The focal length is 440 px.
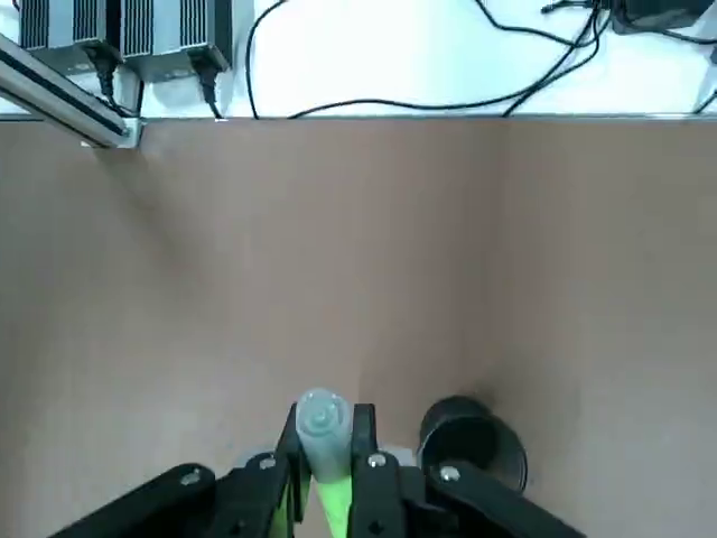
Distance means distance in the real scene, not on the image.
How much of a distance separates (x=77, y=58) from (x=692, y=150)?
728 mm

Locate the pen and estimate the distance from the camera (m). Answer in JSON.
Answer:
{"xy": [320, 428], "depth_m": 0.123}

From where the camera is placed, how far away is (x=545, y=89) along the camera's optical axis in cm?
48.7

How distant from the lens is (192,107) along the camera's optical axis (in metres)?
0.549

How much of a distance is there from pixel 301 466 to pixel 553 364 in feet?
1.276

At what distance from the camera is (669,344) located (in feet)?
1.408

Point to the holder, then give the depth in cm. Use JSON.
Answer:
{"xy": [473, 443], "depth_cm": 38.7}

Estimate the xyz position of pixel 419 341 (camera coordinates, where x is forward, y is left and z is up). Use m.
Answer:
(0.466, -0.064, -0.076)

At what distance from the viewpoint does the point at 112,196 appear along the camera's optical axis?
54.5cm

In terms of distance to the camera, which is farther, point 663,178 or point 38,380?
point 38,380

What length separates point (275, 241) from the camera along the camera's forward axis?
1.658 feet

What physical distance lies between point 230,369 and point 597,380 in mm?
392

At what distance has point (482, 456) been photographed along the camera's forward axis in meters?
0.395

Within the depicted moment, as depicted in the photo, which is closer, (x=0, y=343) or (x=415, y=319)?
(x=415, y=319)

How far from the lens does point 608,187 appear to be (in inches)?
18.04

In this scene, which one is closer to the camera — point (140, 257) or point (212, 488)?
point (212, 488)

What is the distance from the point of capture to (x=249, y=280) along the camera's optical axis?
50.3 cm

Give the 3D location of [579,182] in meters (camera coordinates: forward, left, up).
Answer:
(0.464, -0.236, 0.096)

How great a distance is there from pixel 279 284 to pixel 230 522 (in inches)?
16.70
